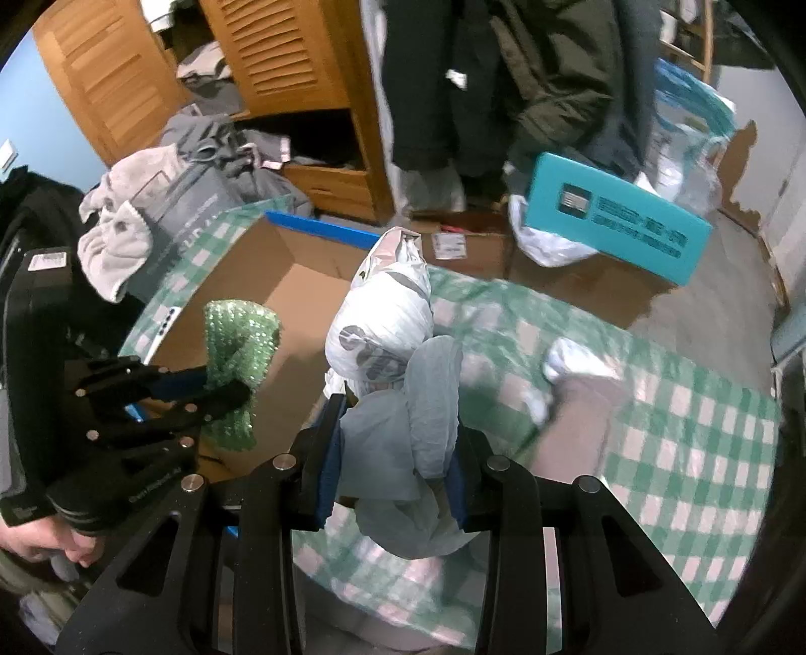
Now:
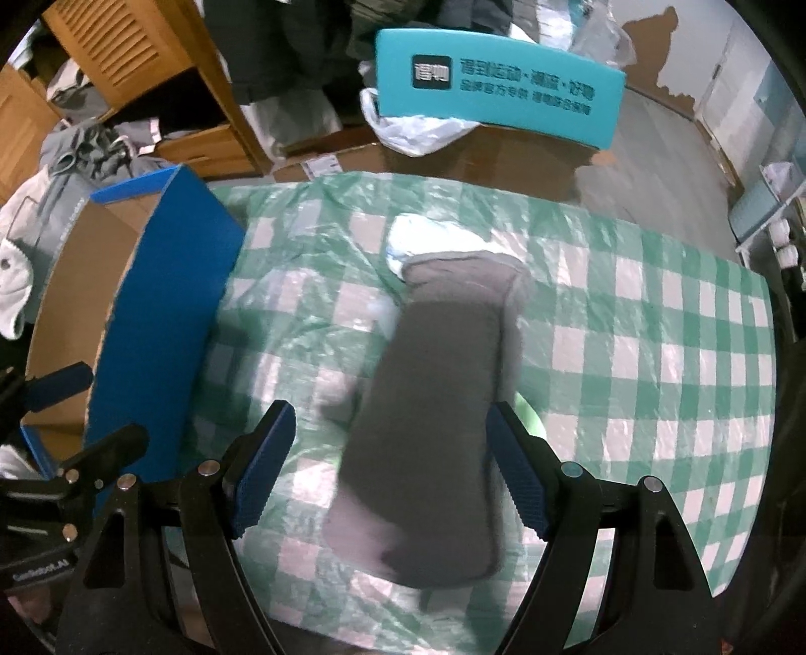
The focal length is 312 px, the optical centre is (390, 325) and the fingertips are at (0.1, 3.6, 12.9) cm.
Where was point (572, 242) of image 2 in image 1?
[651, 371]
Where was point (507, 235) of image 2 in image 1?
[614, 360]
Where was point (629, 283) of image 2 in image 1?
[679, 404]
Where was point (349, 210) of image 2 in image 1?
[518, 318]
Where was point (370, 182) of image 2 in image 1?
[534, 299]
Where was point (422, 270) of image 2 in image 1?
[574, 382]
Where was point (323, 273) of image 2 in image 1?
[494, 362]
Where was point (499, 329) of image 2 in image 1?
[608, 427]
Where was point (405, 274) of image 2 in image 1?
[560, 381]
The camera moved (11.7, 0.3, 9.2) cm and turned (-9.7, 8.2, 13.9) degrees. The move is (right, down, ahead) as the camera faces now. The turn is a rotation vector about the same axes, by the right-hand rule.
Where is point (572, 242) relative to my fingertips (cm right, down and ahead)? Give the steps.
Match in image 1: (651, 371)
Lens distortion: too large to triangulate
Depth ≈ 22.2 cm
Right of the camera ≈ 15.2 cm
Down from the camera ≈ -7.0 cm
From the fingertips = (right, down, depth) − fingertips = (15.2, -7.0, 22.2) − (0.1, 3.6, 12.9) = (15.1, -10.6, 9.3) cm
Would the fingertips close on that exact spot? no
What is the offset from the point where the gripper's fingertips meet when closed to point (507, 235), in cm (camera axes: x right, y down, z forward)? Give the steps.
Match in image 1: (614, 360)
Lens distortion: too large to triangulate
Depth ≈ 23.2 cm
Right of the camera ≈ 9.5 cm
Down from the camera ≈ -7.4 cm
From the fingertips = (right, down, depth) − fingertips = (9.5, -7.4, 23.2) − (0.1, 3.6, 12.9) = (9.4, -11.0, 10.3) cm
Would the fingertips close on that exact spot? no
